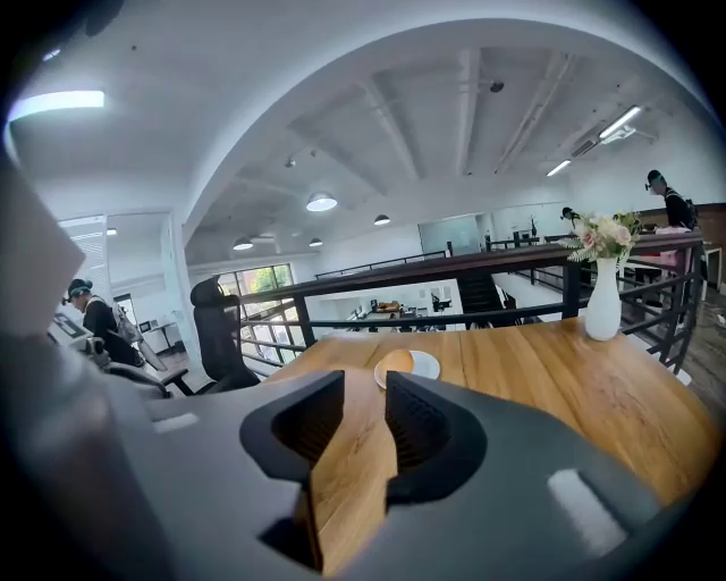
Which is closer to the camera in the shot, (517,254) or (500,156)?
(517,254)

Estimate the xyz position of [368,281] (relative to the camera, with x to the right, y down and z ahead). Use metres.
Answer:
(0.015, -0.024, 0.700)

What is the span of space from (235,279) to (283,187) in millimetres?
3626

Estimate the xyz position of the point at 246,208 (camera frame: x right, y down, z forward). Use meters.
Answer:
(-3.386, -2.290, 4.079)

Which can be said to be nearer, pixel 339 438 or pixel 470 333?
pixel 339 438

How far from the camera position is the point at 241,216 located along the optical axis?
14.296ft

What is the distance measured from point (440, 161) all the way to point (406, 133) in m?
1.815

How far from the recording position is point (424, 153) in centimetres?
372.7

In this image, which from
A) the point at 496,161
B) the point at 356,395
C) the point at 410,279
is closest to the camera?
the point at 356,395

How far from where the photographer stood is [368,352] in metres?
0.508

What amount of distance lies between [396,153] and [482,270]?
4659 millimetres

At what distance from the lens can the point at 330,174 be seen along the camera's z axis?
152.78 inches

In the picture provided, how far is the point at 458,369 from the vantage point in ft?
1.103

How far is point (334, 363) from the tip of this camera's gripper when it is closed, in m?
0.420

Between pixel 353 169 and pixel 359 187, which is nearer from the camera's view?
pixel 353 169

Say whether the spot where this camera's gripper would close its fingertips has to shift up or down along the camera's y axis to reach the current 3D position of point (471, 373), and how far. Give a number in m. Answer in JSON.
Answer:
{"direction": "down", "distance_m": 0.133}

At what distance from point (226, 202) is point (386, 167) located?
4417mm

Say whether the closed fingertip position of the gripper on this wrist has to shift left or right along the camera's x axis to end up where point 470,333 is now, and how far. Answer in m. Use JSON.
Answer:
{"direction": "right", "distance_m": 0.334}

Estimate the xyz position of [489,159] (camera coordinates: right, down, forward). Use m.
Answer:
(3.641, -3.744, 3.596)

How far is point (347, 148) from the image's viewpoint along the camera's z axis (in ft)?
10.358

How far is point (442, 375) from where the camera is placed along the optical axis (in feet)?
1.101

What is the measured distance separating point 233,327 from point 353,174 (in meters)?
4.659

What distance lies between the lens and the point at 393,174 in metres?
4.697

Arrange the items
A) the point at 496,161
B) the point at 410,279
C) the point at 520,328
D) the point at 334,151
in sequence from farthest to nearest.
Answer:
the point at 496,161 > the point at 334,151 > the point at 410,279 > the point at 520,328

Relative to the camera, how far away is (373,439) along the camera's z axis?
221mm

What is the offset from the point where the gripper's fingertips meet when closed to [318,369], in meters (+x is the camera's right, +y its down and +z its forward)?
(-0.128, 0.185, 0.353)

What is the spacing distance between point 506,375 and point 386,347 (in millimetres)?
332
